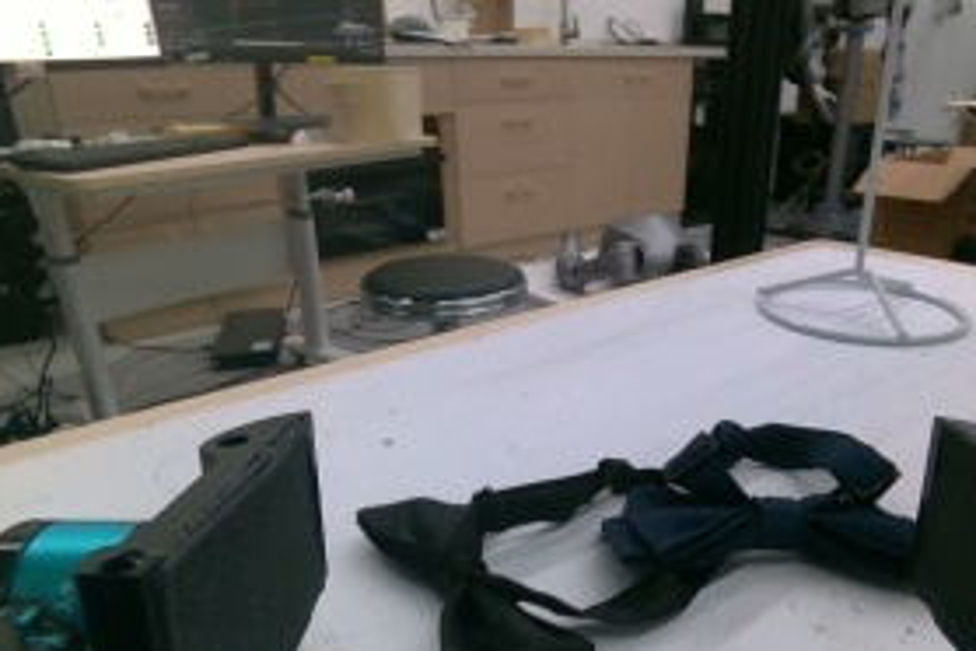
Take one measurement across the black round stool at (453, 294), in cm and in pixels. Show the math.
Physical size ≈ 29.9 cm
Endpoints: (362, 294), (522, 294)
Size in pixels = 522 - 362 = 160 px
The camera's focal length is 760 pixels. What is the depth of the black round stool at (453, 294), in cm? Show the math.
Depth = focal length * physical size / size in pixels = 760 * 29.9 / 160 = 142.0 cm
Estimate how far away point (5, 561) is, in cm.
7.4
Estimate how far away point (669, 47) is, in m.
3.255
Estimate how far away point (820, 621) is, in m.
0.241
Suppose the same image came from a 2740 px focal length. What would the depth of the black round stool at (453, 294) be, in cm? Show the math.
Depth = focal length * physical size / size in pixels = 2740 * 29.9 / 160 = 512.0 cm
